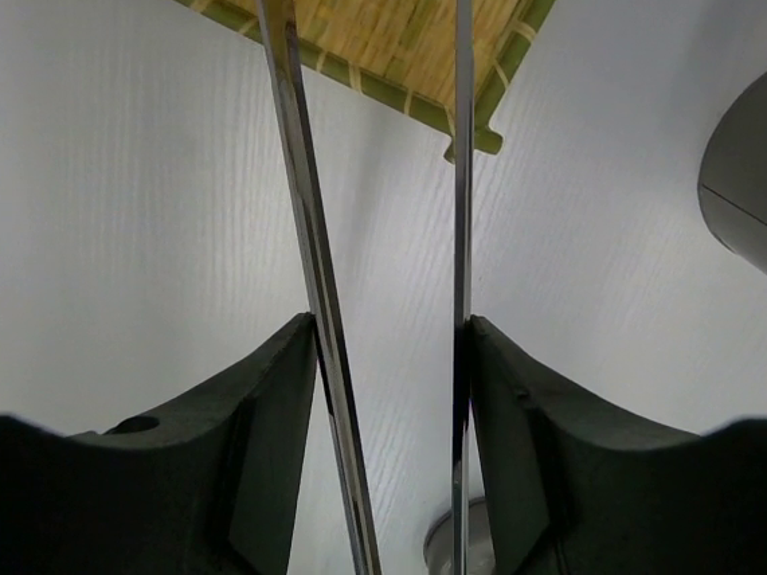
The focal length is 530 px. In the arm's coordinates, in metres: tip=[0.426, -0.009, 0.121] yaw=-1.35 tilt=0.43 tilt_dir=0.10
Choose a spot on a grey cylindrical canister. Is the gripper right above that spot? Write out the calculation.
Grey cylindrical canister: pixel (764, 169)
Going straight down, the gripper lands at: (384, 202)
Offset right in the picture ≈ 0.151 m
Offset up in the picture ≈ 0.028 m
Picture right, in the arm's axes = (cos(yaw), sin(yaw)) = (cos(-1.35), sin(-1.35)) = (0.219, -0.976)
Picture up, in the arm's axes = (-sin(yaw), cos(yaw)) = (0.976, 0.219)
Move = offset right * picture right + offset up * picture up = 0.151 * (0.219, -0.976) + 0.028 * (0.976, 0.219) = (0.060, -0.141) m
New position = tip + move = (0.426, -0.009) + (0.060, -0.141) = (0.486, -0.150) m
Distance to move = sqrt(0.060^2 + (-0.141)^2) = 0.153 m
Lined up (within 0.02 m)? 0.153 >= 0.02, so no
